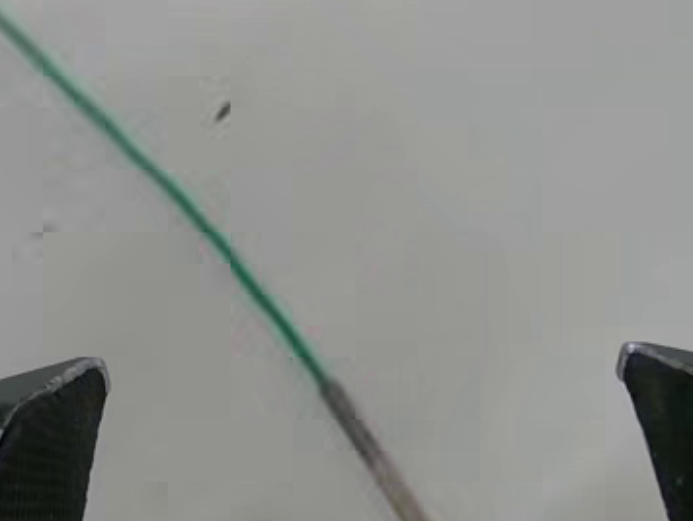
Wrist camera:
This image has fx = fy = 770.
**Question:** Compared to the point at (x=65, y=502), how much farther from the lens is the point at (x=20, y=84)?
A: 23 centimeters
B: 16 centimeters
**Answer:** B

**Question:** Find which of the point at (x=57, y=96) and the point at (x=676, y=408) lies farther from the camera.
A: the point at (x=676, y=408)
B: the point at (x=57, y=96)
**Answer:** B

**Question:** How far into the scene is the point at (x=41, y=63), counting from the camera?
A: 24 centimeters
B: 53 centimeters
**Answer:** A

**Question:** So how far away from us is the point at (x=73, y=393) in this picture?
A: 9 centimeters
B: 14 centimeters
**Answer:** A

